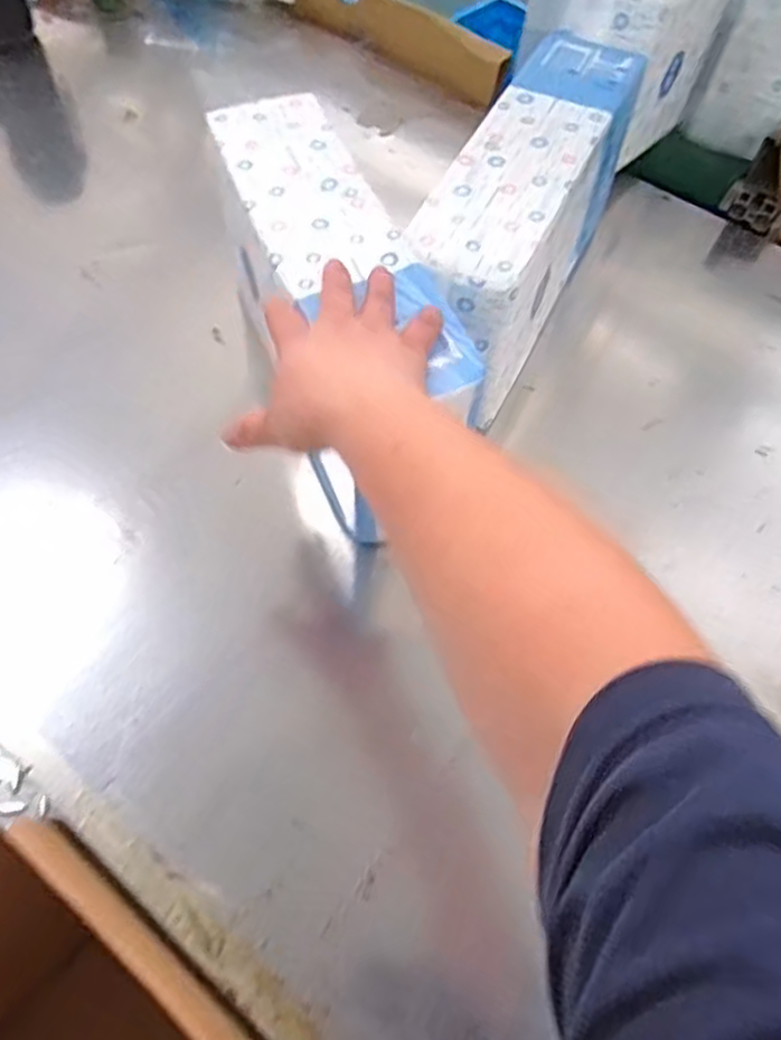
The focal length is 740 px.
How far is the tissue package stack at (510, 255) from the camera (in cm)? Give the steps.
Endpoints: (568, 33), (482, 429)
Actual span: about 32.3 cm
Apparent span = sqrt((568 - 482)^2 + (429 - 33)^2) = 405 px
Distance from the camera = focal length * actual span / apparent span = 740 * 32.3 / 405 = 59.0 cm
